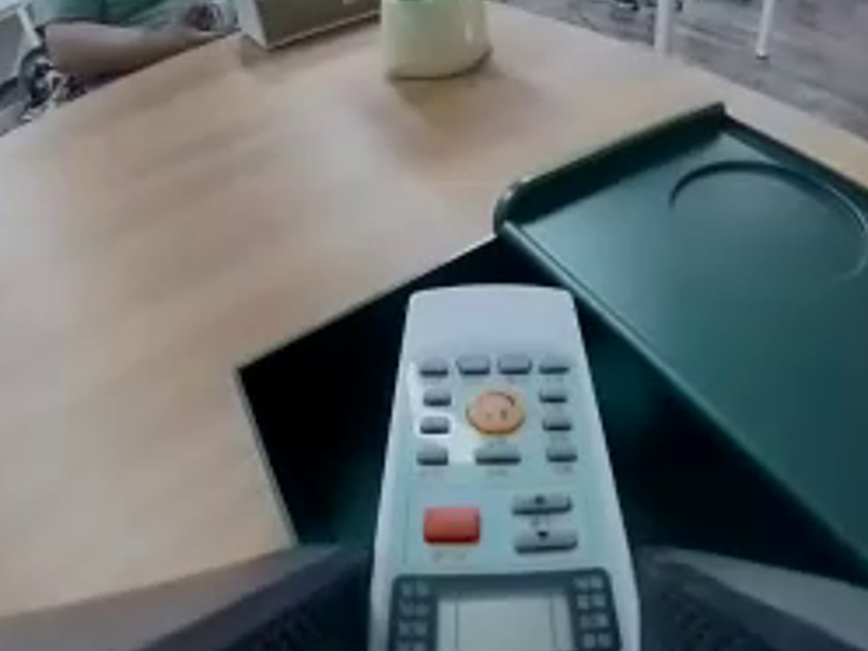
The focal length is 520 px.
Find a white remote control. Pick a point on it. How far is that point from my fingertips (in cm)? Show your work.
Where the fingertips would meet: pixel (476, 547), depth ≈ 10.7 cm
White remote control: pixel (502, 600), depth ≈ 9.4 cm
Forward = object depth − fingertip depth = 9.4 − 10.7 = -1.3 cm
Right of the fingertips ≈ 0.6 cm
Down from the fingertips ≈ 0.5 cm
Straight-line distance = √(forward² + right² + down²) = √((-1.3)² + 0.6² + 0.5²) = 1.5 cm
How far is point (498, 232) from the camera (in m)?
0.213
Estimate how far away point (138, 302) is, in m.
0.296
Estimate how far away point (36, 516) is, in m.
0.195
